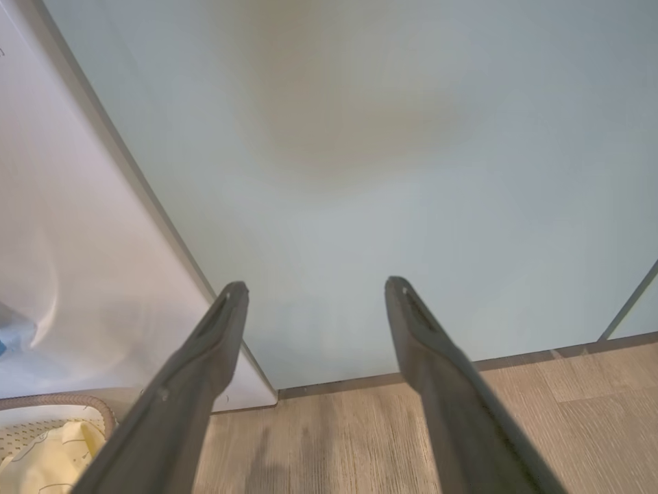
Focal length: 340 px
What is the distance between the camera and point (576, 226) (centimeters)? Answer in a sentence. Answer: Looking through the camera, point (576, 226) is about 27.0 centimeters away.
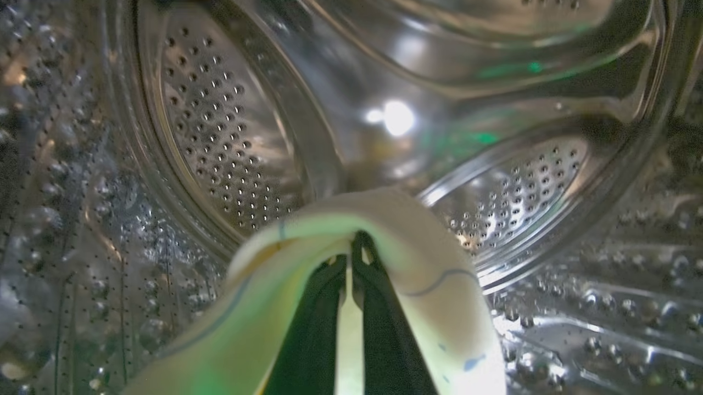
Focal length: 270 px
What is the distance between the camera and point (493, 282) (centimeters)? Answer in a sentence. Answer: Looking through the camera, point (493, 282) is about 31.1 centimeters away.
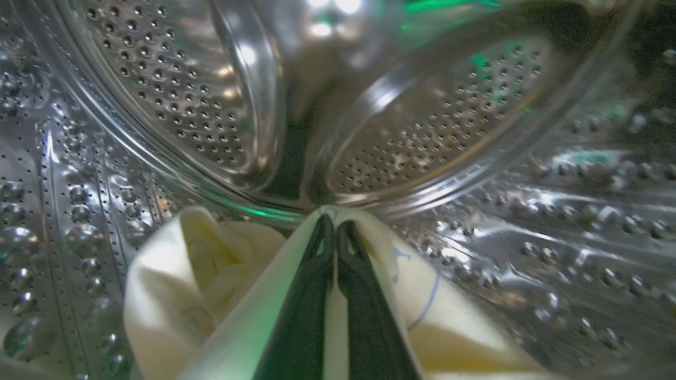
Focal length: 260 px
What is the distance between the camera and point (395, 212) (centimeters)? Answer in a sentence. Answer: Looking through the camera, point (395, 212) is about 32.3 centimeters away.
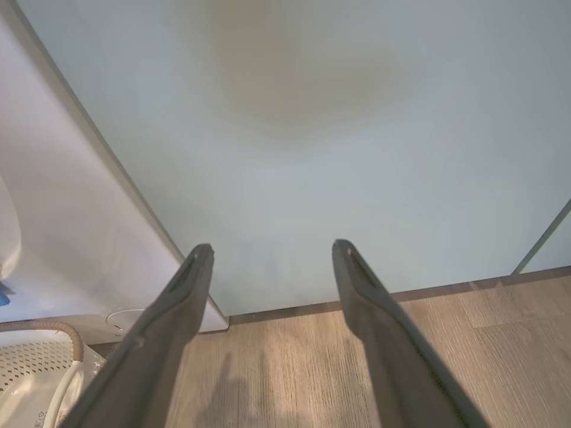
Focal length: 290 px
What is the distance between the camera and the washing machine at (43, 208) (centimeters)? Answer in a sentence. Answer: Looking through the camera, the washing machine at (43, 208) is about 23.4 centimeters away.
